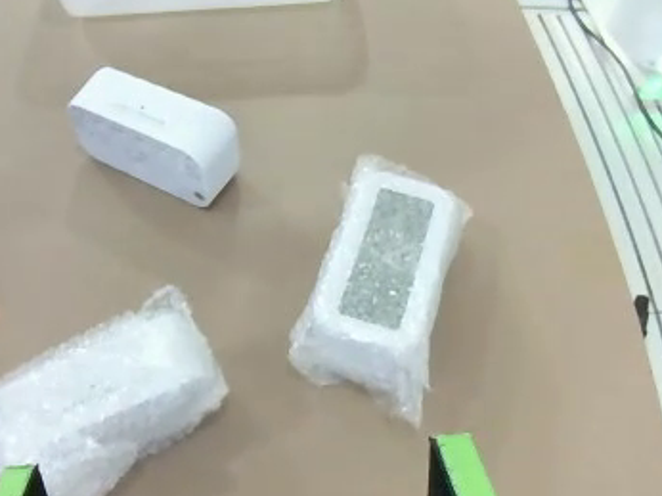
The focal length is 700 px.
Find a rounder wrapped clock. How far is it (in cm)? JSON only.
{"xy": [100, 399], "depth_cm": 38.7}
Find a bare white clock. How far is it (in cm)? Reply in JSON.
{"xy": [157, 135], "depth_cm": 50.2}
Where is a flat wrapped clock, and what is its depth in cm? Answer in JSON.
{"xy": [381, 276], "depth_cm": 44.1}
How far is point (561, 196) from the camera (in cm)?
53.6
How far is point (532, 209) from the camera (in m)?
0.531
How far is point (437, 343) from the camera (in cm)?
47.6
